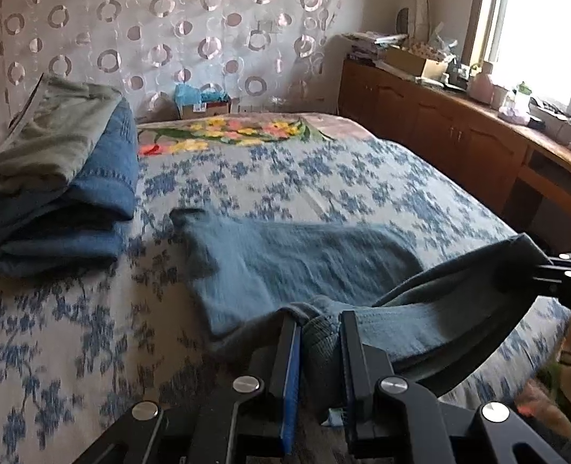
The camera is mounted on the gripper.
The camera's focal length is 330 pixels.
From the camera, how far is the light blue soft-fabric pants @ column 297, row 265? Answer in centimetres. Digits only.
28.5
Camera-to-blue-flowered white bedspread @ column 60, row 364 range? Answer in centimetres. Digits only.
19.5
At what distance from the camera does pixel column 123, row 286 appear? Answer in centimetres. Digits only.
26.7
In this photo, does pixel column 143, row 43 lie less than 250 centimeters from the point the shot was taken from?
yes
